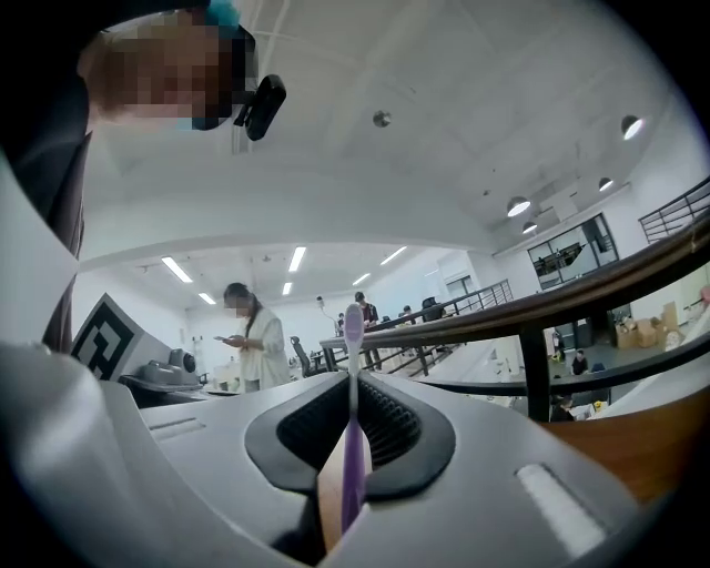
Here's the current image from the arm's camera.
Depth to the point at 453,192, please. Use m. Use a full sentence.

Along the camera's viewing axis, the point at 453,192 is 3.18 metres out.

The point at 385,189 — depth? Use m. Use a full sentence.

The point at 385,189 lies at roughly 2.44 metres from the camera.

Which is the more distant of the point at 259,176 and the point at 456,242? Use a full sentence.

Of the point at 259,176 and the point at 456,242, the one sitting further away is the point at 456,242.

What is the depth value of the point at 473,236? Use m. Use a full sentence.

From the lens, the point at 473,236 is about 3.63 metres away.

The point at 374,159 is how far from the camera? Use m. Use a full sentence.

The camera sees the point at 374,159 at a depth of 2.28 metres.

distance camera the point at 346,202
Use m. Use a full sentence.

Seen from the camera, the point at 346,202 lies at a depth of 2.05 metres.

